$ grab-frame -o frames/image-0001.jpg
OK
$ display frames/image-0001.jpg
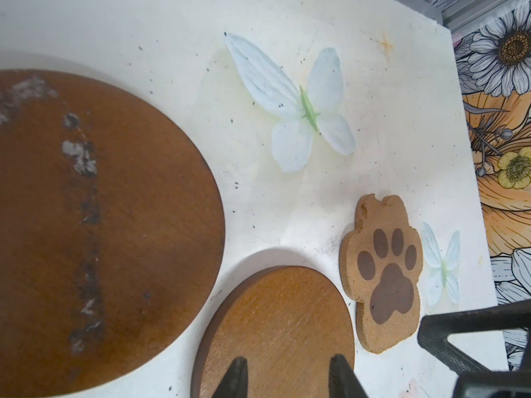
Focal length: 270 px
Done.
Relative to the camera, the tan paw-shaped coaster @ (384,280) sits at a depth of 224 mm.
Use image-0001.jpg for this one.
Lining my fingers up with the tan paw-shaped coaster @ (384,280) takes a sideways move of 81 mm right.
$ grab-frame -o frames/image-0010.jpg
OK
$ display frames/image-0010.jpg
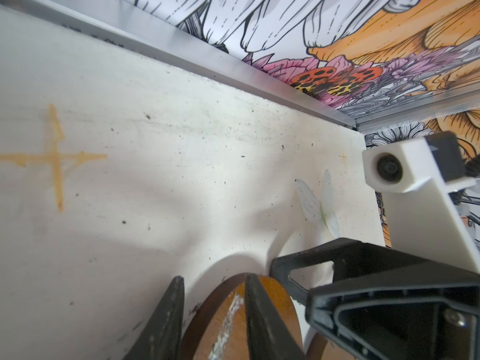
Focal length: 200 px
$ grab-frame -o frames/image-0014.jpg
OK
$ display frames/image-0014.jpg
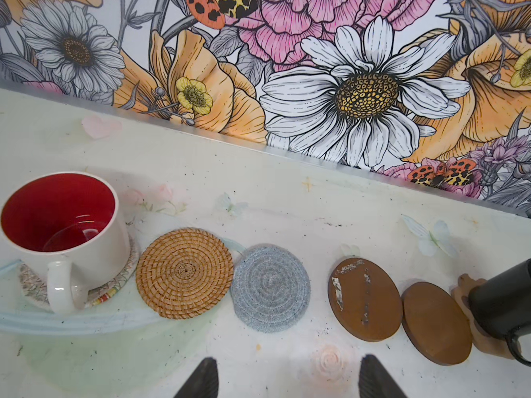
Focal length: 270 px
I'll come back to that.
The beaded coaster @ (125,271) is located 275 mm from the end effector's fingertips.
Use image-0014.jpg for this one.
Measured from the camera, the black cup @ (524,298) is 353 mm away.
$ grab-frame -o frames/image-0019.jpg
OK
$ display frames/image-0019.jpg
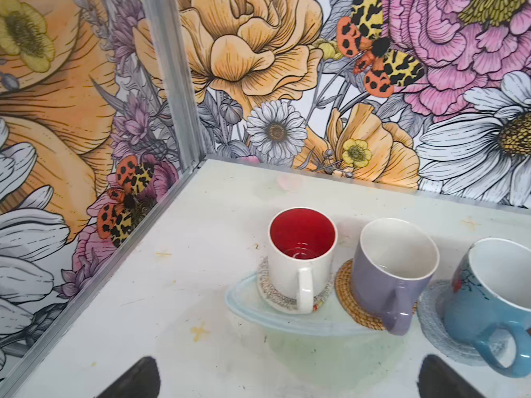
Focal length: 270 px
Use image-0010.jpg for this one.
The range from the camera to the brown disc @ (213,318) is 100 mm.
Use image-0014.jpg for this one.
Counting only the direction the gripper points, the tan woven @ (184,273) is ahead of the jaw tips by 198 mm.
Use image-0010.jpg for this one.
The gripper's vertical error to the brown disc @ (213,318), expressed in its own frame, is 18 mm down.
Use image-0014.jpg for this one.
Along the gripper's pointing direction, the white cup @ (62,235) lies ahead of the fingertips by 194 mm.
